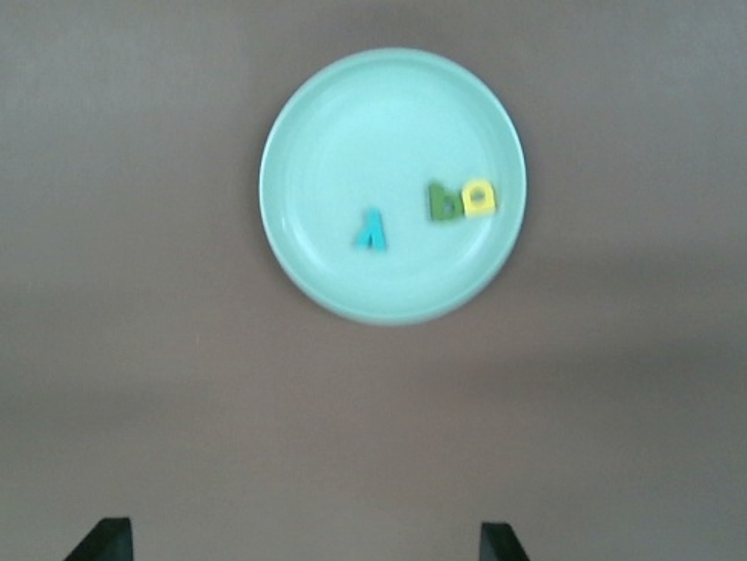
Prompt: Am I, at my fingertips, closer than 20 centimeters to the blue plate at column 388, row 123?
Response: No

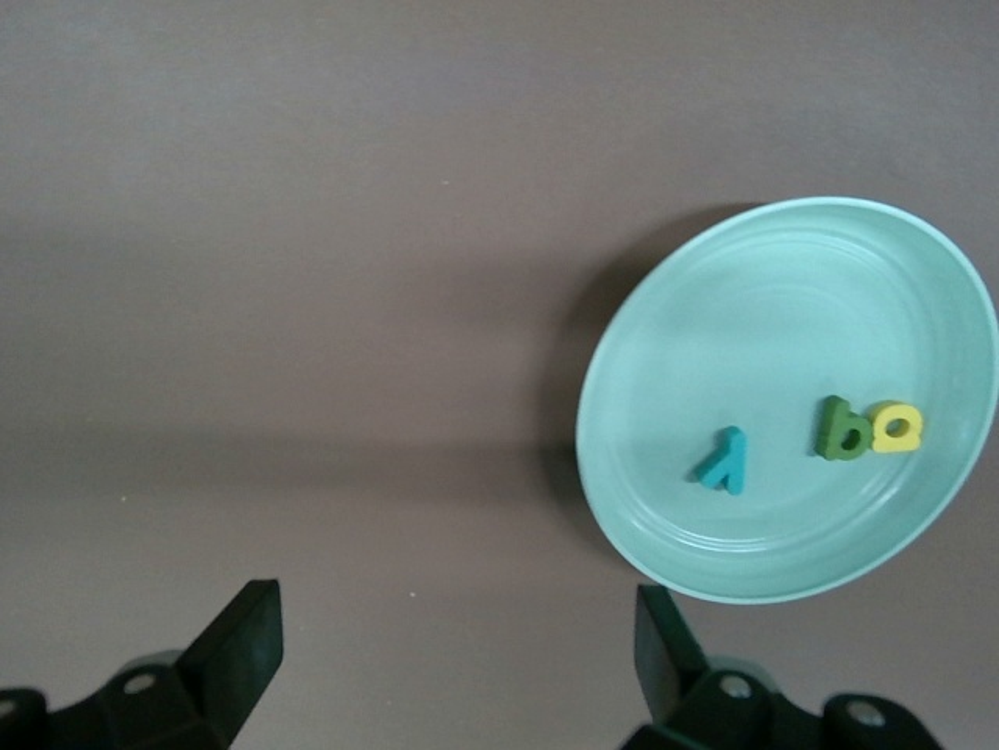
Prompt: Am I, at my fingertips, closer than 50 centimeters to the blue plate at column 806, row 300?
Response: Yes

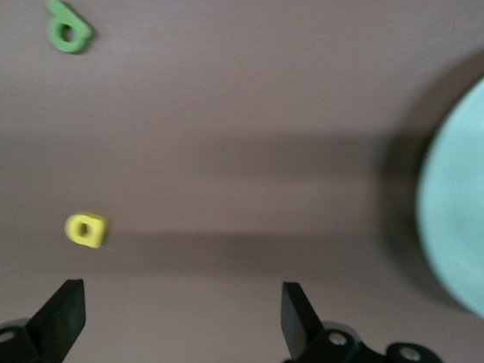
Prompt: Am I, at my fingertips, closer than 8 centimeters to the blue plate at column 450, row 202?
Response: No

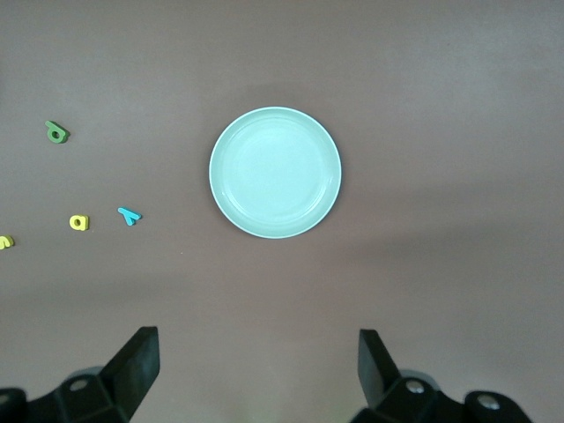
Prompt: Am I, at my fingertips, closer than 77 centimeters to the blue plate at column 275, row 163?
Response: Yes

